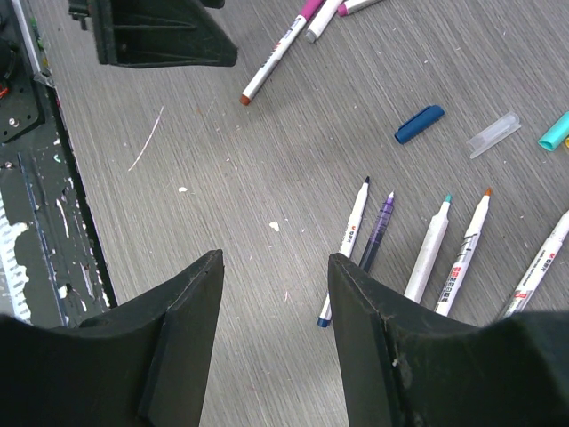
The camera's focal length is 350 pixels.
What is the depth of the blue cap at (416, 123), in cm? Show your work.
Physical size ~ 4.4 cm
Opposite edges: (396, 139), (440, 106)
Size in pixels = sqrt((440 - 396)**2 + (139 - 106)**2) = 55 px
Distance = focal length * physical size / size in pixels = 350 * 4.4 / 55 = 28.0 cm
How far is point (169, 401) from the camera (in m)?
0.078
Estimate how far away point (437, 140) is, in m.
0.293
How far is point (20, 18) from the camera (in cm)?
44.7
